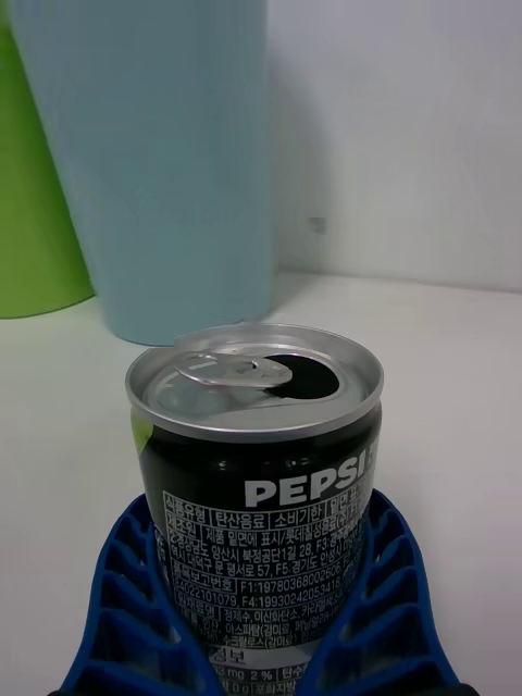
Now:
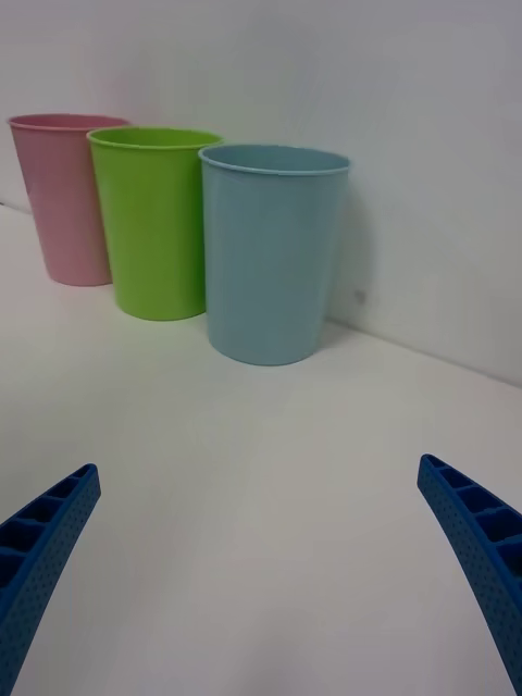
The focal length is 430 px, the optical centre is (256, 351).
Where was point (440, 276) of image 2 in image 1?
[428, 161]
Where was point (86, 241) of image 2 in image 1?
out of view
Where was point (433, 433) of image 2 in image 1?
[488, 388]
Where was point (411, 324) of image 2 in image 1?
[396, 246]
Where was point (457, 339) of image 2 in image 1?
[466, 253]
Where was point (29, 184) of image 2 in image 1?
out of view
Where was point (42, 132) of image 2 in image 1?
out of view
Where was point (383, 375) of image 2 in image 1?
[378, 322]
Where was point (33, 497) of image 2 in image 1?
out of view
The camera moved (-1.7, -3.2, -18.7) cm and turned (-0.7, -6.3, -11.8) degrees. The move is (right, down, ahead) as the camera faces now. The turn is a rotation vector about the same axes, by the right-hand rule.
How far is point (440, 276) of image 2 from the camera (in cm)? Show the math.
Match in image 1: (428, 161)
Lens distortion: small
Without the rotation = (428, 161) rotated by (0.7, 6.3, 11.8) degrees = (525, 190)
Shift in y = 190 − 276 = -86 px
Pixels from centre = 190 − 351 = -161 px
Depth = (focal length × move down − pixels from centre × move ahead) / shift = (430 × (-3.2) − (-161) × (-18.7)) / (-86) = (-1376 − 3010.7) / (-86) = -4386.7 / (-86) = 51.0 cm
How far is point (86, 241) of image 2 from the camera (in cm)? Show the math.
Match in image 1: out of view, so can't triangulate
Depth by eye ≈ 61.7 cm
